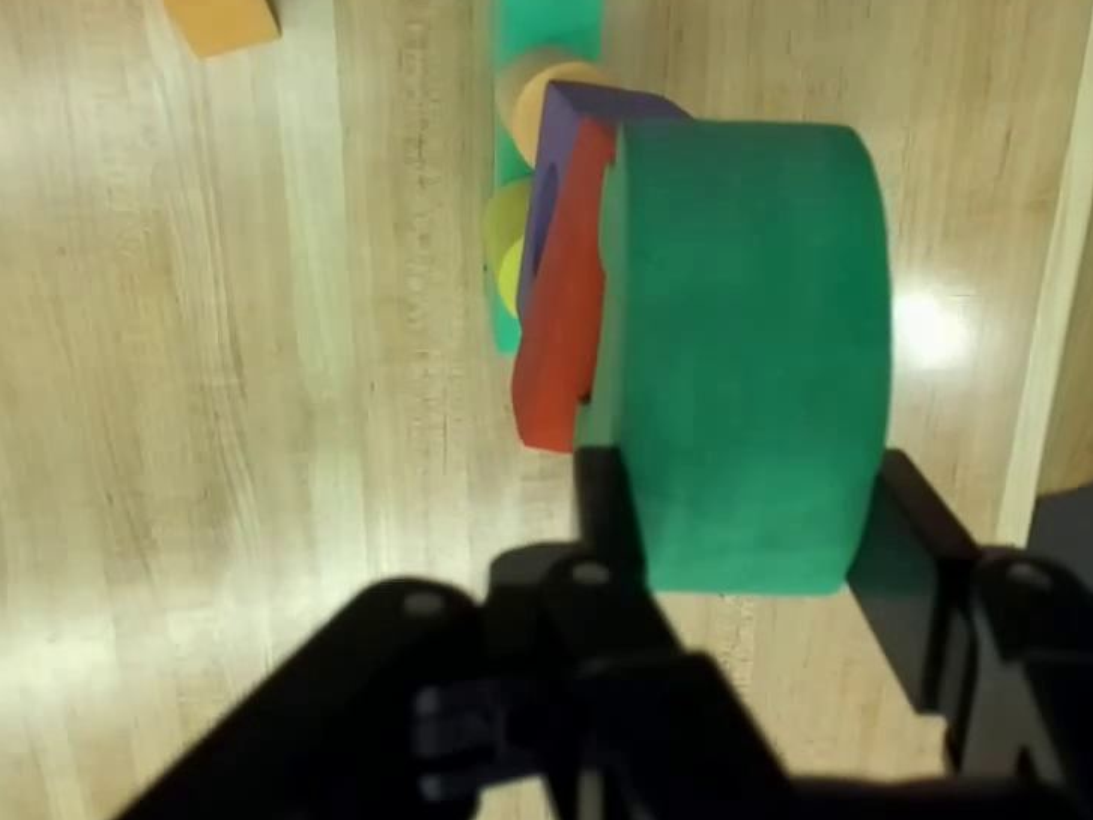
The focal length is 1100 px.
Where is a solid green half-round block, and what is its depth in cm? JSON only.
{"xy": [752, 328], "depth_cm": 15.7}
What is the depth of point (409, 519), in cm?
58.3
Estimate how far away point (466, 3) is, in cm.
49.0
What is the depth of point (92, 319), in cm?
52.1
